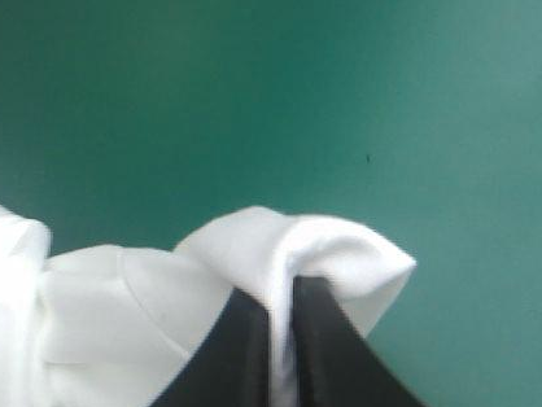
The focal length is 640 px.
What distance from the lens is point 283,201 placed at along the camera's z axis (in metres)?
0.299

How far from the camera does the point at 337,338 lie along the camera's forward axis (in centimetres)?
9.5

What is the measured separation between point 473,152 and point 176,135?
0.142 metres

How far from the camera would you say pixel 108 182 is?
31.8cm

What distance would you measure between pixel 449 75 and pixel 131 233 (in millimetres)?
169

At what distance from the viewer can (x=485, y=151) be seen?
11.44 inches

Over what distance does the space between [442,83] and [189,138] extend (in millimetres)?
126

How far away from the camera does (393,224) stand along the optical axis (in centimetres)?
28.8

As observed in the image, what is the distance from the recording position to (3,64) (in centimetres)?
35.0

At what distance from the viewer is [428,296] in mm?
276

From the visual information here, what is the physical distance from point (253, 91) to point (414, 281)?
0.121 m

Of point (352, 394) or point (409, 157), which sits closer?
point (352, 394)

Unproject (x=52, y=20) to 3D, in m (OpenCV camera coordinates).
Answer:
(-0.122, -0.103, 0.354)

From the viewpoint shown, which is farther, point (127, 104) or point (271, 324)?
point (127, 104)

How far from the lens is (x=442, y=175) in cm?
29.1

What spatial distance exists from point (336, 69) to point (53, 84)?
151 millimetres

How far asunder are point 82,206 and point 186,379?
0.804 ft

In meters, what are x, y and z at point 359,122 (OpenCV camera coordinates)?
(0.043, -0.039, 0.305)

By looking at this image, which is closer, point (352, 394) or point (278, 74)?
point (352, 394)

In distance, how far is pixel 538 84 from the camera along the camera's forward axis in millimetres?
295

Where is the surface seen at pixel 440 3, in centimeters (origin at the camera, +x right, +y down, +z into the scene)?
(8.5, -10.0, 31.5)
